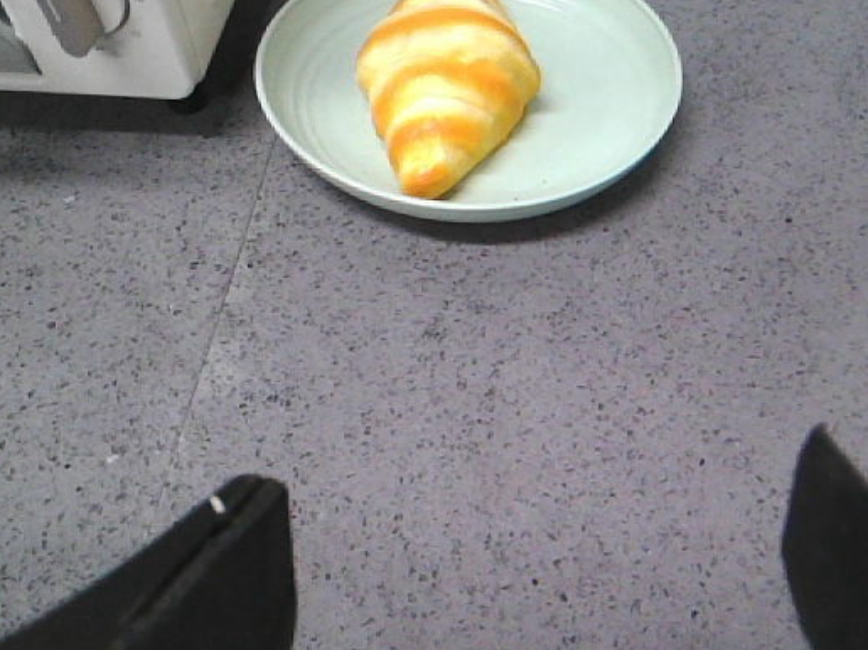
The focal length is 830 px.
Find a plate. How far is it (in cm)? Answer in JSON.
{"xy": [607, 56], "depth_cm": 42.3}
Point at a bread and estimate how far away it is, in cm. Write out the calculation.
Pixel: (449, 76)
Opposite edges: (398, 3), (487, 156)
Span in the image = sqrt((487 - 398)^2 + (156 - 3)^2) = 177 px
Physical span ≈ 8.3 cm
Distance from the camera = focal length * physical span / span in the image = 830 * 8.3 / 177 = 38.9 cm
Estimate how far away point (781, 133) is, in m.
0.41
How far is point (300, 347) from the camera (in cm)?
32.1
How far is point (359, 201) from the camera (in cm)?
37.0
